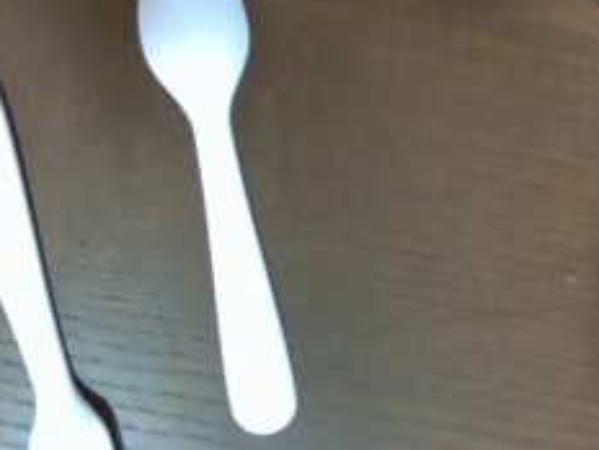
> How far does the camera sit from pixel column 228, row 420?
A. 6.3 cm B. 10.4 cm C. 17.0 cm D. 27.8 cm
D. 27.8 cm
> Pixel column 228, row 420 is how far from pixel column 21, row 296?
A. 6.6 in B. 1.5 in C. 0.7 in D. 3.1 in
D. 3.1 in
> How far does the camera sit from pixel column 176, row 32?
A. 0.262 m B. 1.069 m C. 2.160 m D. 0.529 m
A. 0.262 m
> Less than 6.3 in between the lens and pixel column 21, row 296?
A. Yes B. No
B. No
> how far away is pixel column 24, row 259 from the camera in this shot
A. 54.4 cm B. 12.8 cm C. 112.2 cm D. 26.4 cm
D. 26.4 cm
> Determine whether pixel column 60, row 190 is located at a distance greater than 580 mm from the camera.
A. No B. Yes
A. No
